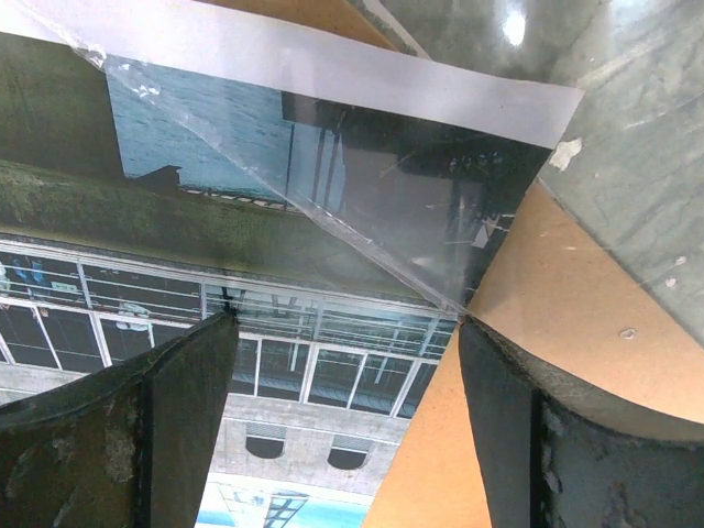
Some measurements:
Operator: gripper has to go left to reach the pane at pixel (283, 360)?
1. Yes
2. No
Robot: 1
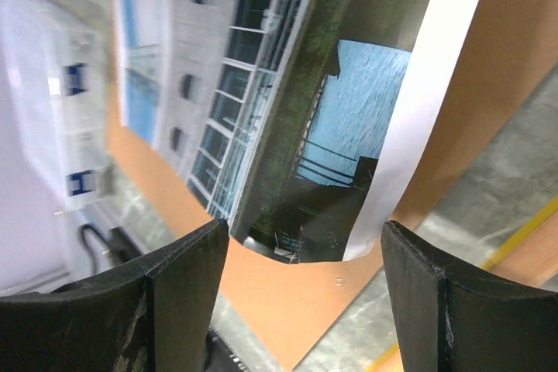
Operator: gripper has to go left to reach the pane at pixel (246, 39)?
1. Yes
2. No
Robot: 1
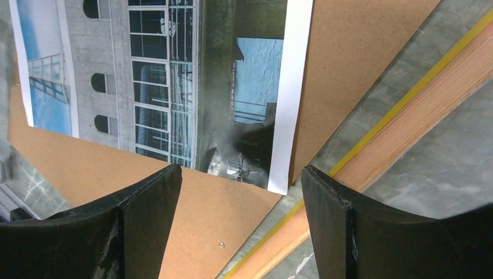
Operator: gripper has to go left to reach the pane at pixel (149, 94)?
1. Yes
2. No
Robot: 1
